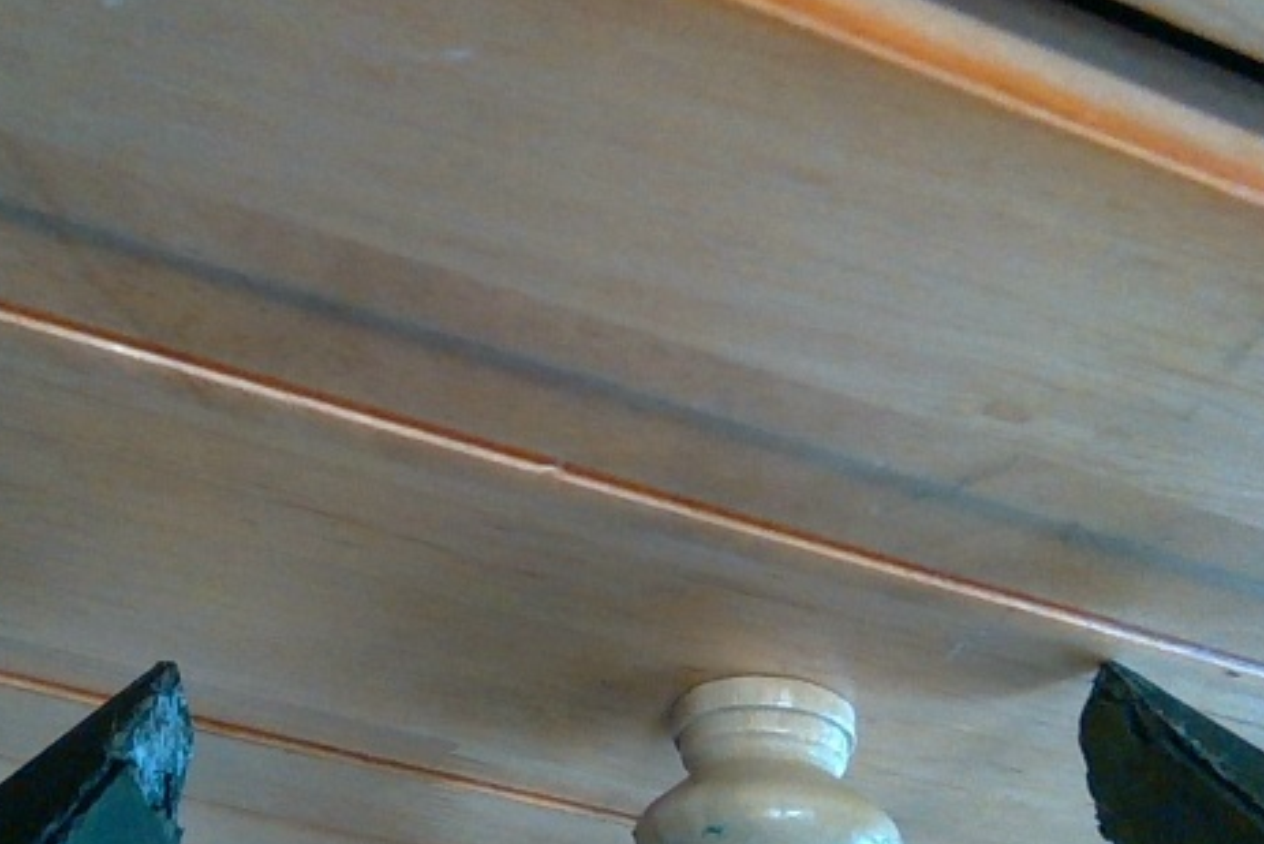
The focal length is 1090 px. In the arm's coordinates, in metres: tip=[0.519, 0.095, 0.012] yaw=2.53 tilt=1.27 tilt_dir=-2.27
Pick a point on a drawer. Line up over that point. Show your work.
Drawer: at (339, 599)
Where the gripper would land: (613, 689)
Offset right in the picture ≈ -0.025 m
Offset up in the picture ≈ 0.007 m
Picture right, in the arm's axes = (cos(yaw), sin(yaw)) = (cos(2.53), sin(2.53)) = (-0.819, 0.574)
Picture up, in the arm's axes = (-sin(yaw), cos(yaw)) = (-0.574, -0.819)
Move = offset right * picture right + offset up * picture up = -0.025 * (-0.819, 0.574) + 0.007 * (-0.574, -0.819) = (0.016, -0.020) m
Target = tip + move = (0.519, 0.095) + (0.016, -0.020) = (0.535, 0.075) m
Length of the move = sqrt(0.016^2 + (-0.020)^2) = 0.026 m
Lined up to begin with (within 0.02 m)? 0.026 >= 0.02, so no
